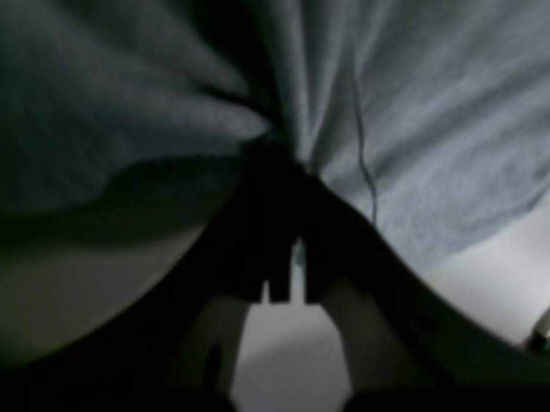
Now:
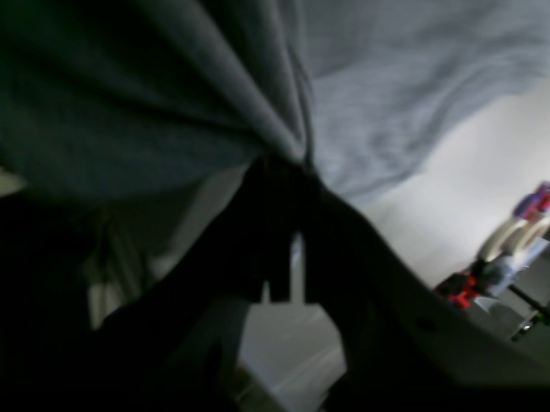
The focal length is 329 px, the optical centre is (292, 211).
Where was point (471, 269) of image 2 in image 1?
[528, 344]
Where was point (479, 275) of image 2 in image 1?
[540, 352]
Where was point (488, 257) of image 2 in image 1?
[548, 332]
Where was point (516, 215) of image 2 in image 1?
out of view
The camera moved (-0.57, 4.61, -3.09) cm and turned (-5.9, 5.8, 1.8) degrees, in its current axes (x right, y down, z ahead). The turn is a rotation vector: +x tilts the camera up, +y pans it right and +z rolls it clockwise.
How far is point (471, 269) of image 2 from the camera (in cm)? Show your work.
Same point in image 1: (528, 344)
Lens distortion: small
With the camera's turn undone = (528, 344) rotated by (5.9, -5.8, -1.8) degrees = (477, 293)
Shift in y = 293 − 269 = 24 px
Pixels from centre = 293 − 211 = 82 px
Depth = (focal length × move down − pixels from centre × move ahead) / shift = (329 × 4.61 − 82 × (-3.09)) / 24 = (1516.69 − (-253.38)) / 24 = 1770.07 / 24 = 73.8 cm
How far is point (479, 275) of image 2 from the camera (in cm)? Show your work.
Same point in image 1: (540, 352)
Lens distortion: small
With the camera's turn undone = (540, 352) rotated by (5.9, -5.8, -1.8) degrees = (487, 299)
Shift in y = 299 − 275 = 24 px
Pixels from centre = 299 − 211 = 88 px
Depth = (focal length × move down − pixels from centre × move ahead) / shift = (329 × 4.61 − 88 × (-3.09)) / 24 = (1516.69 − (-271.92)) / 24 = 1788.61 / 24 = 74.5 cm
